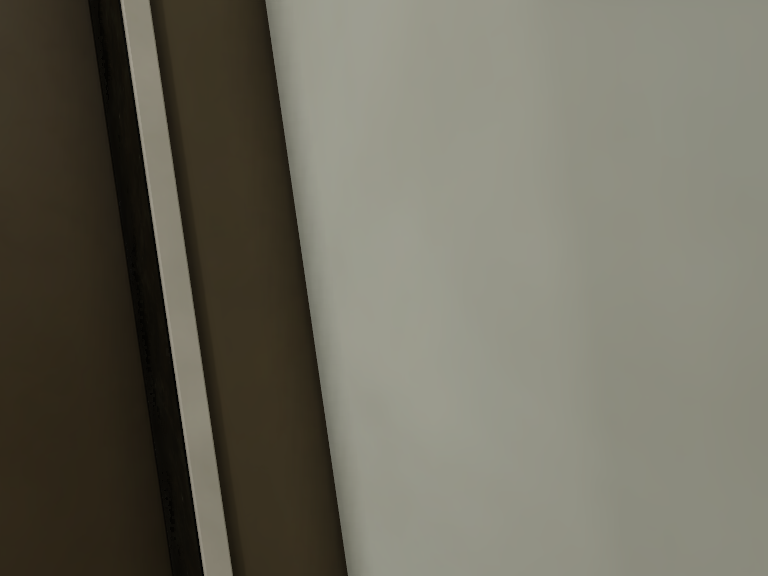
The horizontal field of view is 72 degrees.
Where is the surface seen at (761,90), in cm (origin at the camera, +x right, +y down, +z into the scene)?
(12.2, -6.4, 17.1)

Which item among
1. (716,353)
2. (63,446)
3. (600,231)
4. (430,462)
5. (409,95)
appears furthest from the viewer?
(63,446)

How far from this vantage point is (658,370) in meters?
0.210

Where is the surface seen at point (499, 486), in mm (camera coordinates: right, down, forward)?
(63, 109, 290)

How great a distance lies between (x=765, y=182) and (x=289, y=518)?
15.30 inches

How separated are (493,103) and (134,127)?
0.879 feet

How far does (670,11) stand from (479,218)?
0.120m

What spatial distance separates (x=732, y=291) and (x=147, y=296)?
15.26 inches

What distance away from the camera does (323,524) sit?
440 mm

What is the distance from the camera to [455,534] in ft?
1.068

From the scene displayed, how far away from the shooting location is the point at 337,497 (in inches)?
17.65

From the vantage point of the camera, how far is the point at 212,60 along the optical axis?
0.416 m

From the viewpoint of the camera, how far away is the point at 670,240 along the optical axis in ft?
0.656

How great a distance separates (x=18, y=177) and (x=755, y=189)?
468 mm

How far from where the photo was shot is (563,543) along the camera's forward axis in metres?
0.258

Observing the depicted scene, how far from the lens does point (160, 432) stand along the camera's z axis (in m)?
0.442

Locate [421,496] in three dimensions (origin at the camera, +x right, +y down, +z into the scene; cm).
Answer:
(2.5, 13.8, 35.0)

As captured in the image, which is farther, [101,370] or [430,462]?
[101,370]

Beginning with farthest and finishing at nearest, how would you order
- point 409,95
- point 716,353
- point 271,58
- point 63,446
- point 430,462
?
point 271,58, point 63,446, point 430,462, point 409,95, point 716,353

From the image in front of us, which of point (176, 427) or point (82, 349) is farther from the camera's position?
point (82, 349)

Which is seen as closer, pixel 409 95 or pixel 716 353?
pixel 716 353

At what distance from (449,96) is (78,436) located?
14.79 inches

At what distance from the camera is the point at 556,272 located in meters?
0.243
